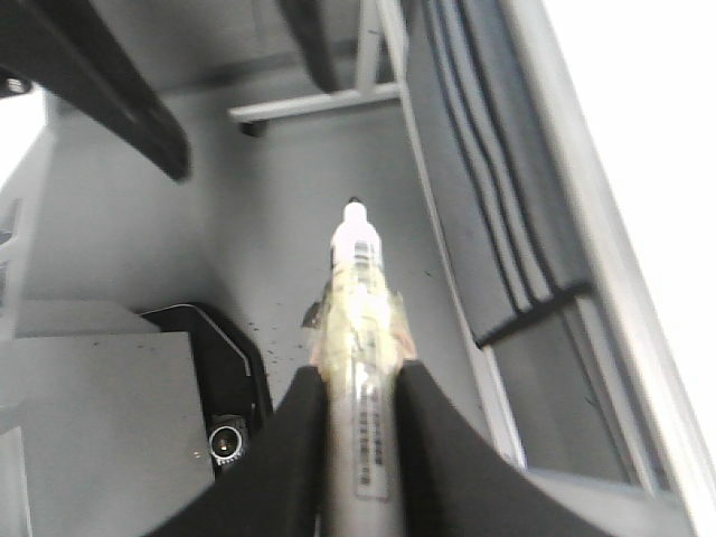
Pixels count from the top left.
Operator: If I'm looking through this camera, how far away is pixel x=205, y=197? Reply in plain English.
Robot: Pixel x=205, y=197 is at a depth of 1.195 metres.
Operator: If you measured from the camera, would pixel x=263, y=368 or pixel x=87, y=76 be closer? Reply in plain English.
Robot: Pixel x=263, y=368 and pixel x=87, y=76 differ in depth, and the closer of them is pixel x=87, y=76.
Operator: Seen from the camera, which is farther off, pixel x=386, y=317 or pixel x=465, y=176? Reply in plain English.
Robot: Out of pixel x=386, y=317 and pixel x=465, y=176, the one further from the camera is pixel x=465, y=176.
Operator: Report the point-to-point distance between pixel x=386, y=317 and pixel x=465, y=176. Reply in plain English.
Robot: In the real scene, pixel x=386, y=317 and pixel x=465, y=176 are separated by 0.442 metres, point to point.
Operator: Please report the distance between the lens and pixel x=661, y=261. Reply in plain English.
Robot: From the lens, pixel x=661, y=261 is about 0.260 metres away.
